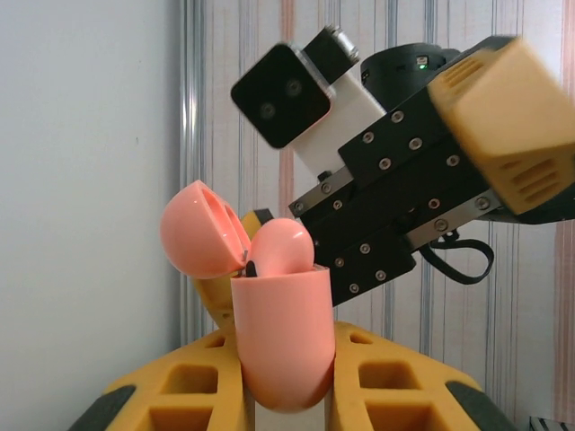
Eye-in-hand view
Can you tell if the coral-pink charging case @ column 280, row 345 is more than 3 centimetres away from the camera? Reply YES or NO.
YES
Can you tell if the spot at column 374, row 250 is more than 7.4 centimetres away from the camera? Reply YES or NO.
YES
Can you tell if the spot at column 240, row 149 is more than 50 centimetres away from the camera? Reply YES or NO.
YES
Can you tell if the spot at column 316, row 253 is more than 40 centimetres away from the camera? Reply YES or NO.
NO
Can you tell if the spot at column 253, row 268 is more than 20 centimetres away from the camera? Reply YES or NO.
NO
